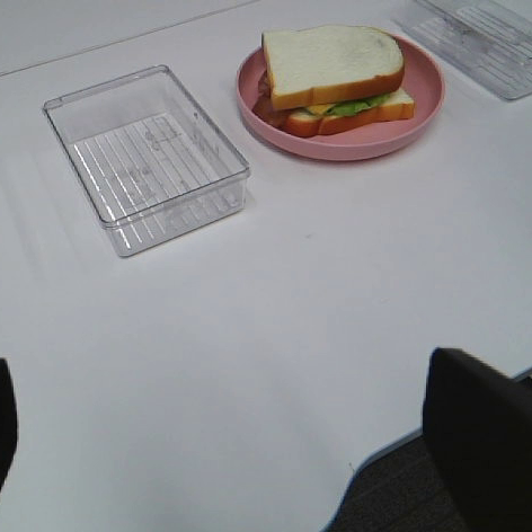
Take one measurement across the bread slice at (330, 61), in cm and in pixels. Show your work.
Actual span ~ 13.2 cm
Edge pixels: (267, 71), (400, 52)
Apparent span = sqrt((400 - 267)**2 + (71 - 52)**2) = 134 px
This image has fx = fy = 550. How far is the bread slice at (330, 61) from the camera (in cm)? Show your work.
Depth = focal length * actual span / apparent span = 550 * 13.2 / 134 = 54.2 cm
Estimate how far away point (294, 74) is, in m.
0.54
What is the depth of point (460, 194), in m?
0.50
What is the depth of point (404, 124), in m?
0.56
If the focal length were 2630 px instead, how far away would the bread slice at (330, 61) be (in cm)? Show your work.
Depth = focal length * actual span / apparent span = 2630 * 13.2 / 134 = 259.1 cm
